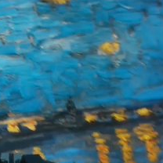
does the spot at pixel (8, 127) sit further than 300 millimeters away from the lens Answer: yes
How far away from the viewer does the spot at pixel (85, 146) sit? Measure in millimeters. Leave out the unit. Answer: 500
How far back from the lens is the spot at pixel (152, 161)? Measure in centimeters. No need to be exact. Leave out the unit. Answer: 52
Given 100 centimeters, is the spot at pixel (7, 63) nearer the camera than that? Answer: yes
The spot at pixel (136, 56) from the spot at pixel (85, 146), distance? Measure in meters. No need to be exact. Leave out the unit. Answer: 0.14
